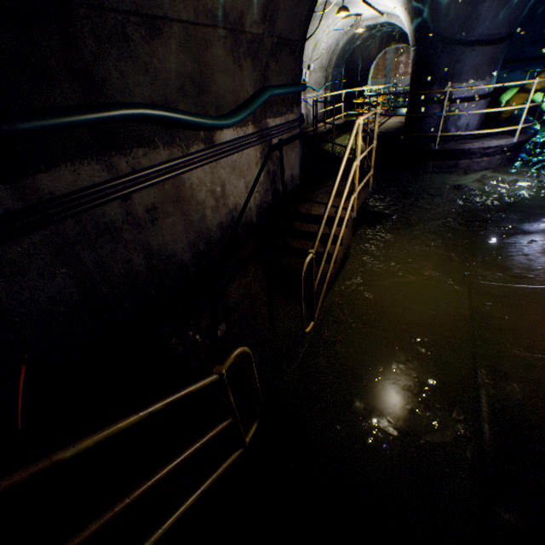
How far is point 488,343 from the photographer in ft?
9.71

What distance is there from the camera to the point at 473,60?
706cm

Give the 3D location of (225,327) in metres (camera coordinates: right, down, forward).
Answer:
(-0.58, 0.67, 3.33)

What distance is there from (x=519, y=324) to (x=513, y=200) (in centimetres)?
427

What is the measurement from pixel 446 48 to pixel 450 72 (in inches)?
22.5

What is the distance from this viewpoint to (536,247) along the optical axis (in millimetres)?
4148

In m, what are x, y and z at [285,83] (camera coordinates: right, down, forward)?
(0.21, -3.00, 4.32)

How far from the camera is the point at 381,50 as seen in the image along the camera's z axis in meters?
17.8

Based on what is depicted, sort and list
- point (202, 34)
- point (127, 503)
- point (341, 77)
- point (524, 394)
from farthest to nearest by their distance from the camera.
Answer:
point (341, 77) > point (202, 34) > point (524, 394) > point (127, 503)

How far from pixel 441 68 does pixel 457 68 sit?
0.38 metres

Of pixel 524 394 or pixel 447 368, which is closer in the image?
pixel 524 394

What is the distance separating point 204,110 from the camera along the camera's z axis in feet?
9.82

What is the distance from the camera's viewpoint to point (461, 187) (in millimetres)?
6457

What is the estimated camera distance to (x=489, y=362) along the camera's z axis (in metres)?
2.78

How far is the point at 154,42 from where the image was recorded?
230 centimetres

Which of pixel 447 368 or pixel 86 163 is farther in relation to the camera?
pixel 447 368

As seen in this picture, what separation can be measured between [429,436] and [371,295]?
1947mm

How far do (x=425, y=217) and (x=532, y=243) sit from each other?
1.98 meters

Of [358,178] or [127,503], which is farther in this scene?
[358,178]

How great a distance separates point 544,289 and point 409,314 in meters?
1.66

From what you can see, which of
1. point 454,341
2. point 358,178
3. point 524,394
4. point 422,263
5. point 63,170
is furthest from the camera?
point 358,178

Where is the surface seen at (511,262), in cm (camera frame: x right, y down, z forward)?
(354, -15, 404)

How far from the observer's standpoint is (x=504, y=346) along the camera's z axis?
2904 mm
